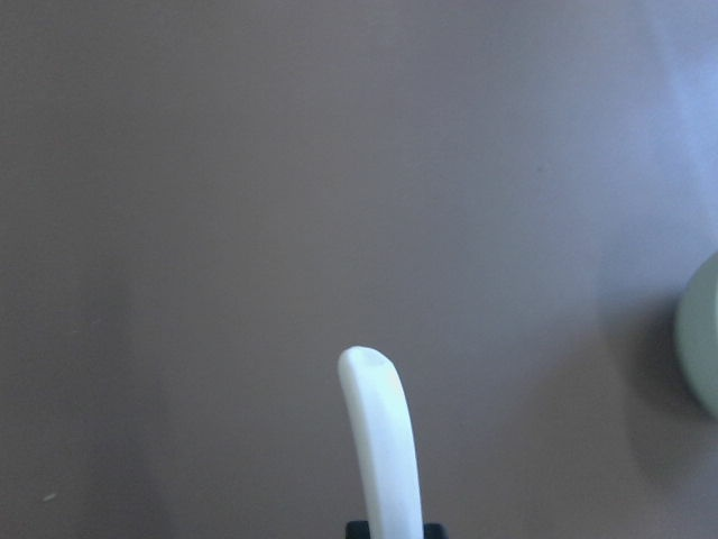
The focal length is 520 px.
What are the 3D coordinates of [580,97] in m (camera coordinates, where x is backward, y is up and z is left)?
(-0.420, 0.141, -0.178)

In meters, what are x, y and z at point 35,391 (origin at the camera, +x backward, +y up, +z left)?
(-0.236, -0.054, 0.147)

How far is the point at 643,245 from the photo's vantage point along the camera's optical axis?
393 millimetres

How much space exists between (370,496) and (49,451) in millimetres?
177

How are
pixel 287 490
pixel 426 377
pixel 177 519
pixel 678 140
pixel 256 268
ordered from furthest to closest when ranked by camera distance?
pixel 678 140
pixel 426 377
pixel 256 268
pixel 287 490
pixel 177 519

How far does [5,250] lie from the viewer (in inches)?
9.71

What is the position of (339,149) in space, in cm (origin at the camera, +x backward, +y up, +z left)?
(-33.0, 7.8, 1.3)

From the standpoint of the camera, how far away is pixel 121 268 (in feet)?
0.86

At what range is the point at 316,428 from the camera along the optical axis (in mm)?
279

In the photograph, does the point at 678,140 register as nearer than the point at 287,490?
No

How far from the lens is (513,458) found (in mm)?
309

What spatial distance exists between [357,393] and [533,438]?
0.23m

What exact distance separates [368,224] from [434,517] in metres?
0.17

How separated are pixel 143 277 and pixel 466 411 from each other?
0.646ft

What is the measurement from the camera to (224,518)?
0.25 meters

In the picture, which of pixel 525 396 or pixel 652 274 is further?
pixel 652 274

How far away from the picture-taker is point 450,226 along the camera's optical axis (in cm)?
34.6

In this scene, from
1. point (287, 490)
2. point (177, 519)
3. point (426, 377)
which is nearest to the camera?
point (177, 519)

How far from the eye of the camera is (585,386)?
339mm

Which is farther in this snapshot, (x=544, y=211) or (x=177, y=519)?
(x=544, y=211)

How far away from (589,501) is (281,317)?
0.713 feet

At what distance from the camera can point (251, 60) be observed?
1.061ft

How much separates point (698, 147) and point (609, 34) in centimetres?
12.5
